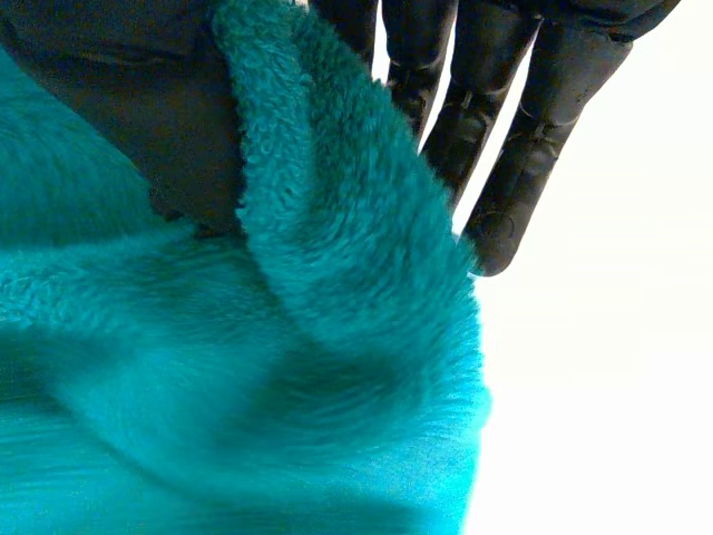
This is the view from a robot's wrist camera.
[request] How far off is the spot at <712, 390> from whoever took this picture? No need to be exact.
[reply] 42 centimeters
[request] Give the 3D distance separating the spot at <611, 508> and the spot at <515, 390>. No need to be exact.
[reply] 9 centimeters
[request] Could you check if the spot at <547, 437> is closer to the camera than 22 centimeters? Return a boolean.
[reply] false
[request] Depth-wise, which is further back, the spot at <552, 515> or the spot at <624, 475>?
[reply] the spot at <624, 475>
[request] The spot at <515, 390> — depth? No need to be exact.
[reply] 32 centimeters
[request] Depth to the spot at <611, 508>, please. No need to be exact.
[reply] 27 centimeters
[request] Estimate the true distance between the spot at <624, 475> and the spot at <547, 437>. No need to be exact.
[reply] 7 centimeters
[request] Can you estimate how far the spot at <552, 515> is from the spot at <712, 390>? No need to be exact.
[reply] 30 centimeters
